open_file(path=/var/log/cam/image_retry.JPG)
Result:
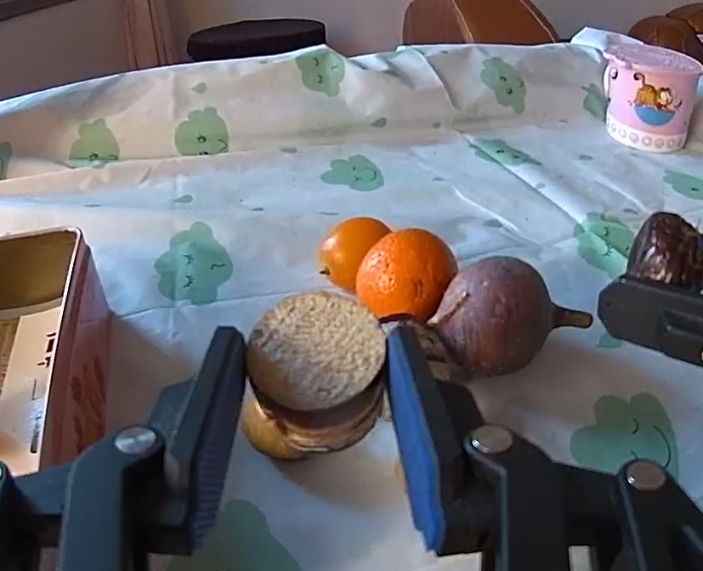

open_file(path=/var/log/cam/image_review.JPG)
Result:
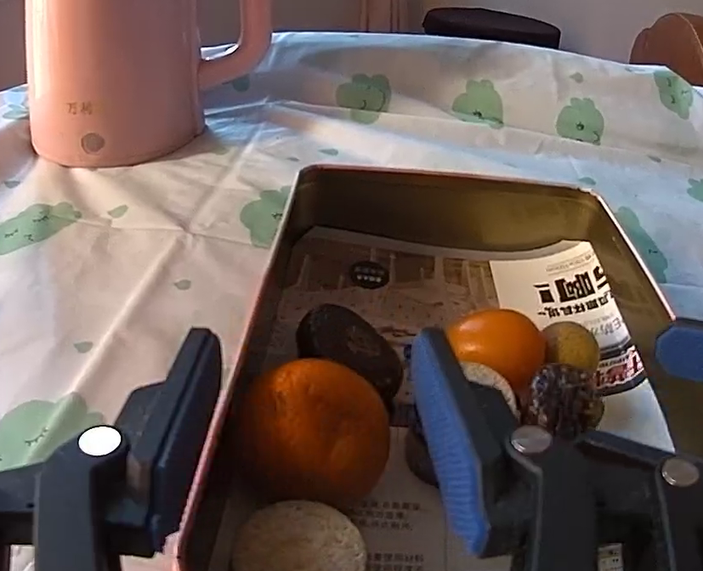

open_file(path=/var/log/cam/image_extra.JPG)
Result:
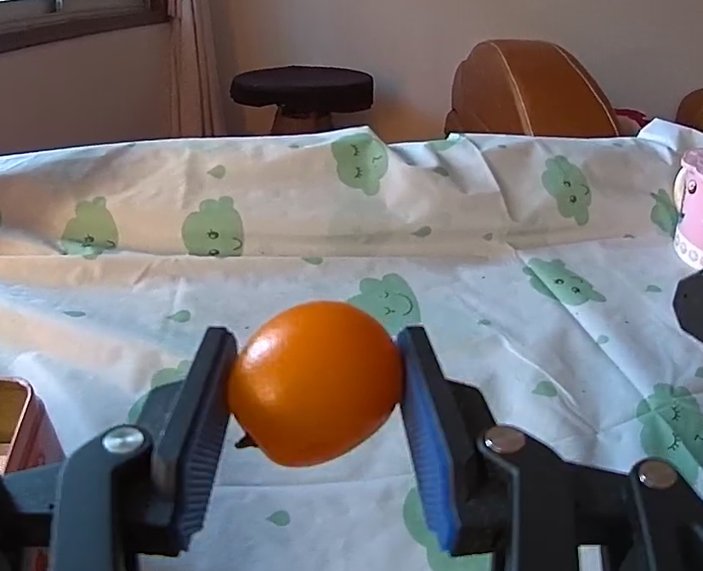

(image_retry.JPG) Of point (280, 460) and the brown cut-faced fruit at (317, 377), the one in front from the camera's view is the brown cut-faced fruit at (317, 377).
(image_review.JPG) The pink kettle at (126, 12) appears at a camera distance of 27.8 cm.
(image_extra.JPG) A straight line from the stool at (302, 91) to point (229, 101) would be 62.3 cm long.
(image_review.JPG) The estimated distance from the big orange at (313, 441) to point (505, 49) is 41.1 cm.
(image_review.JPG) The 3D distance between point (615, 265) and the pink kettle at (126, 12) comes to 31.9 cm.
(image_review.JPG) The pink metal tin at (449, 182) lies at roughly 24.2 cm from the camera.
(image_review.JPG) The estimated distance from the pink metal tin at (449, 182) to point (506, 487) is 18.5 cm.
